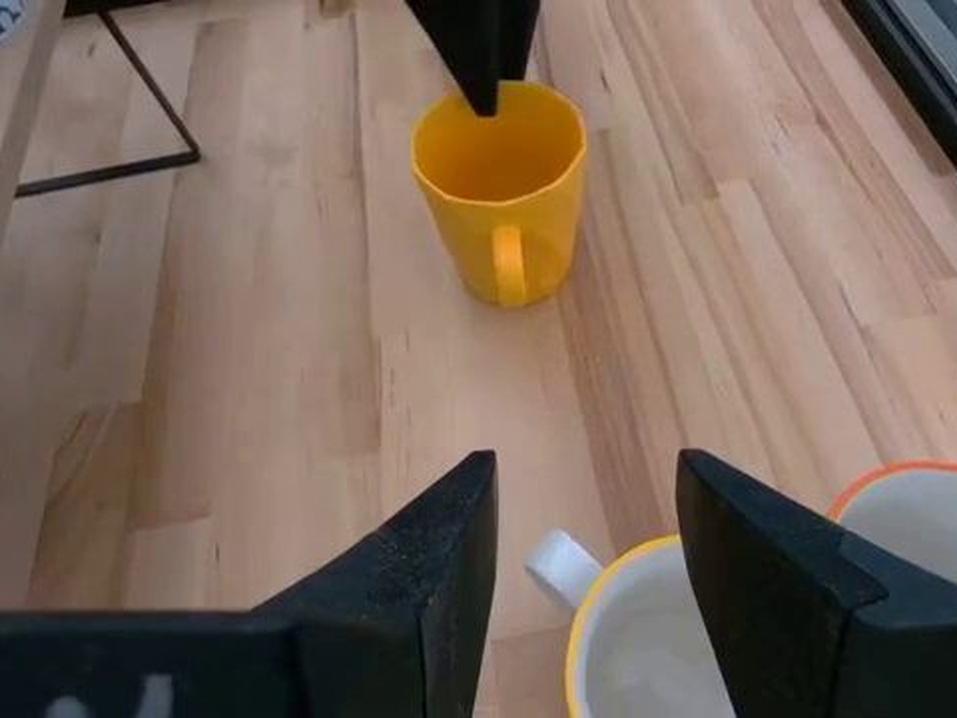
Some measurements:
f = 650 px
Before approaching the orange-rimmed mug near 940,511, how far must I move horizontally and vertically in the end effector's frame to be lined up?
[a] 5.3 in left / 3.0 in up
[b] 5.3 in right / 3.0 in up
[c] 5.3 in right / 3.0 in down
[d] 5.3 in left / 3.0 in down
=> c
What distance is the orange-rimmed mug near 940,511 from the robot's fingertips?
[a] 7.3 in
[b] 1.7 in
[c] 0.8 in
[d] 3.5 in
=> a
